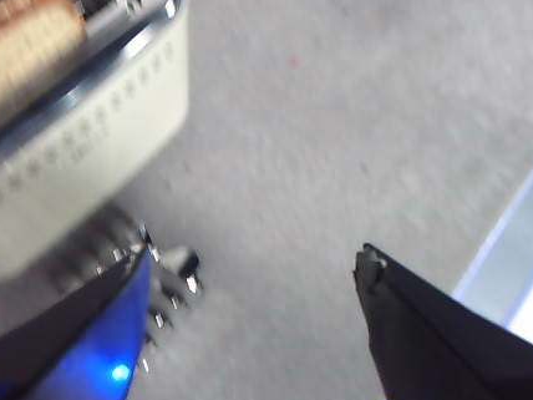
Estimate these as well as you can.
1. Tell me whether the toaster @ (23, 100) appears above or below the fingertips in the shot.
above
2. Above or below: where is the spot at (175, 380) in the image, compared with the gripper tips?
below
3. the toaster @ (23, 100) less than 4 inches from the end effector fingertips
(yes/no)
no
